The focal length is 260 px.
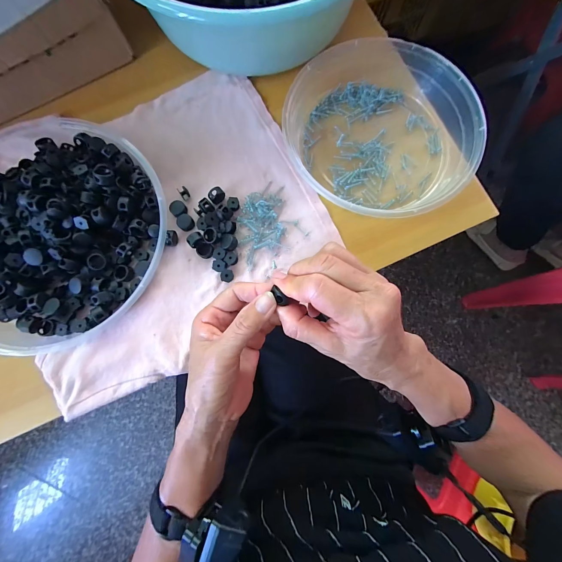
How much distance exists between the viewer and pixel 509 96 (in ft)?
2.614

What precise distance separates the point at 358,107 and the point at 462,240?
28.84 inches

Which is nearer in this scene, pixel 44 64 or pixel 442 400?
pixel 442 400

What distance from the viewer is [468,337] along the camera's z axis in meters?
0.797

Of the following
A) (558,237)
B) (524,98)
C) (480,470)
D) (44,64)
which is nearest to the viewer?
(480,470)

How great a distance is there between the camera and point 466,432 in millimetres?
222

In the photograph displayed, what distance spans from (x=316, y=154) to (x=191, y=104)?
0.534ft

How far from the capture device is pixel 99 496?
2.341 feet

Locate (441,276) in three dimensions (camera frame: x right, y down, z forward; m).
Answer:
(0.515, -0.016, 0.826)

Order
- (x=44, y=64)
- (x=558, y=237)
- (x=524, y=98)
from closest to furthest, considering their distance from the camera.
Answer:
(x=44, y=64) → (x=524, y=98) → (x=558, y=237)

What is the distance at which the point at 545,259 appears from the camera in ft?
2.606

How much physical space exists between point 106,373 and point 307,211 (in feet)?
0.881

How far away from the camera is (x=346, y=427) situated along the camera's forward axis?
13.02 inches

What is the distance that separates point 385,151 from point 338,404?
32.3 centimetres

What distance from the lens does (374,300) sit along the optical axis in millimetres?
166

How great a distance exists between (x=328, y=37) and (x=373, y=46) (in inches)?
2.30

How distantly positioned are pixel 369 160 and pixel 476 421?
277mm

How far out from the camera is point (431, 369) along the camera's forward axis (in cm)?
21.4

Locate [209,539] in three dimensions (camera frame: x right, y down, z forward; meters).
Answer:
(-0.057, 0.205, 0.204)

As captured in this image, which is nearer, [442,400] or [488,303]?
[442,400]

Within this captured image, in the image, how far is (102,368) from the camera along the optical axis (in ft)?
0.856

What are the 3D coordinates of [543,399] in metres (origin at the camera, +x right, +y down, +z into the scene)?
(0.768, 0.346, 0.754)

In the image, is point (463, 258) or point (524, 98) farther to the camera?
point (463, 258)
